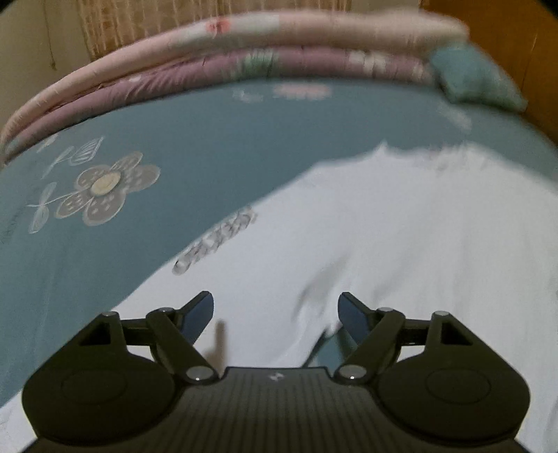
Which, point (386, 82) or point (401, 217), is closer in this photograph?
point (401, 217)

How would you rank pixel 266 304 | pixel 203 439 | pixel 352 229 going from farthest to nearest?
1. pixel 352 229
2. pixel 266 304
3. pixel 203 439

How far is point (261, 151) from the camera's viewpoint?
35.0 cm

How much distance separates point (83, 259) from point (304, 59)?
71.8 cm

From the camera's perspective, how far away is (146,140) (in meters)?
0.41

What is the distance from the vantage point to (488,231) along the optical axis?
0.757 ft

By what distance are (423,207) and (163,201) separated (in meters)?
0.30

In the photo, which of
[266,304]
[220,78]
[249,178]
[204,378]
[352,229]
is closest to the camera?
[204,378]

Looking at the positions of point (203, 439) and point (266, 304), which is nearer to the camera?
point (203, 439)

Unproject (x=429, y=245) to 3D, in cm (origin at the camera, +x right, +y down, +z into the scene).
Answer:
(14.8, 0.9, 22.1)

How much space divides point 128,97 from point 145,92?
0.06 m

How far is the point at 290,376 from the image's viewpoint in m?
0.06

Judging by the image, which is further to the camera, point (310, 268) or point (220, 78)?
point (220, 78)

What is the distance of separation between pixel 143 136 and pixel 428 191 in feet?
1.57

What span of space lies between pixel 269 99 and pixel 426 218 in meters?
0.43

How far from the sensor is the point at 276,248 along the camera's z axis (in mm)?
223

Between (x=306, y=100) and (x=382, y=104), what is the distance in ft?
0.58

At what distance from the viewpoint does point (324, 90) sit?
0.57 meters

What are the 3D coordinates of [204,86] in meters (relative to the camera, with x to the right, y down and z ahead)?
(-0.205, -0.420, 0.630)

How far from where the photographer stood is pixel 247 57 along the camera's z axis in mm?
602

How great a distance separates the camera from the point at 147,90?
59.5 centimetres

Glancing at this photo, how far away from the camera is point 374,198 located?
26.8 cm

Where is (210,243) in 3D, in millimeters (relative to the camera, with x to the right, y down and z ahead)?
(-59, 7, 227)
